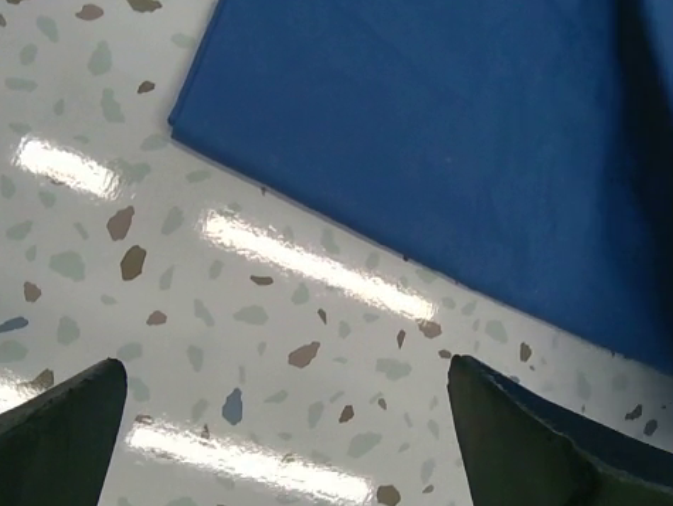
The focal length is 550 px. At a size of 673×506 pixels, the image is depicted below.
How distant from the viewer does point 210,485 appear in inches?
12.54

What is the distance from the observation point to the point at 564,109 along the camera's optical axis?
41.1 centimetres

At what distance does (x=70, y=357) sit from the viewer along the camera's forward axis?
29.3 centimetres

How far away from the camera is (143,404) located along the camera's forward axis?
307 millimetres

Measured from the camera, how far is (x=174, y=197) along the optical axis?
1.035 ft

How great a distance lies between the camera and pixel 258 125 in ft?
1.082

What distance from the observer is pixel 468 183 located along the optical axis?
1.246 ft

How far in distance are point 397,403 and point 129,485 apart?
0.563 feet

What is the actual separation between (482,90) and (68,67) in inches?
10.30

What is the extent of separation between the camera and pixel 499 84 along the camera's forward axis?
1.284ft

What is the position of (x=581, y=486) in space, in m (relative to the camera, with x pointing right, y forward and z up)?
(0.035, 0.077, -0.033)

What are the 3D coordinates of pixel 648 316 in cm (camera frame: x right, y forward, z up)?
(24.3, 43.4, -5.0)

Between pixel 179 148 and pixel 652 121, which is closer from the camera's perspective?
pixel 179 148

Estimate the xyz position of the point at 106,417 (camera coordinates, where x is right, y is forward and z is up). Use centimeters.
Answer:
(-5.6, 13.0, -4.0)

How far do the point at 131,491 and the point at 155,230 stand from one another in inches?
5.84

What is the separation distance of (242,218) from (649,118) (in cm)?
33.0

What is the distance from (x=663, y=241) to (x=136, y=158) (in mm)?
395

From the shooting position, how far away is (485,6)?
0.388m

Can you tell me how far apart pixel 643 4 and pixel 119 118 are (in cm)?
32.5

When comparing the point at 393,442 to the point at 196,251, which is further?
the point at 393,442

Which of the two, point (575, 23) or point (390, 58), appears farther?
point (575, 23)

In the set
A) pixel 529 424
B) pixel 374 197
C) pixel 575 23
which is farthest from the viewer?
pixel 575 23

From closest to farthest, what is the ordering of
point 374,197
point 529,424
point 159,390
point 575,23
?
point 529,424 < point 159,390 < point 374,197 < point 575,23
